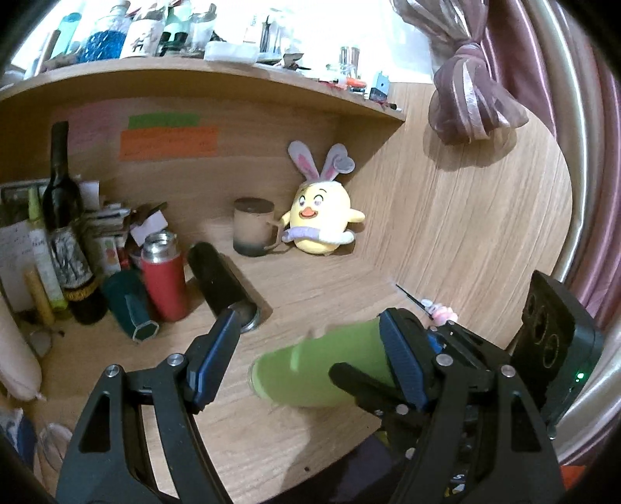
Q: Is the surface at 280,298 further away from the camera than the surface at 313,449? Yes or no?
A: yes
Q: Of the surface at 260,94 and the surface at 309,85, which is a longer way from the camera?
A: the surface at 260,94
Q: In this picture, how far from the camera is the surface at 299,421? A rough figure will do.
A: around 0.21 m
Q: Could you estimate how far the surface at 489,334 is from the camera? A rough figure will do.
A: around 0.35 m
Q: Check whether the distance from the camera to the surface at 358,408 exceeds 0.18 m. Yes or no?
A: yes
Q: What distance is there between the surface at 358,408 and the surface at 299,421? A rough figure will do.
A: around 0.07 m
